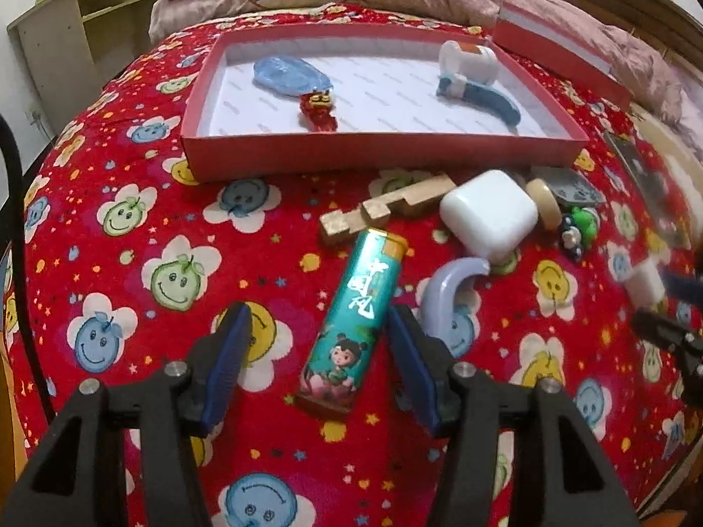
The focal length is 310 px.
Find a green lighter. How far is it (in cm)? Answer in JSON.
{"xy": [355, 319], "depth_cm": 11.5}
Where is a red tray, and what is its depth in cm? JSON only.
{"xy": [380, 148], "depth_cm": 15.3}
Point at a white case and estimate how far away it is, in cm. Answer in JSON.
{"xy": [488, 221], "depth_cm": 12.9}
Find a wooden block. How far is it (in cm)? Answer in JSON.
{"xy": [380, 209], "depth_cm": 14.3}
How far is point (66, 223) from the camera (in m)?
0.144
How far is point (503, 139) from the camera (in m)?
0.150
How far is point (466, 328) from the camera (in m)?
0.120
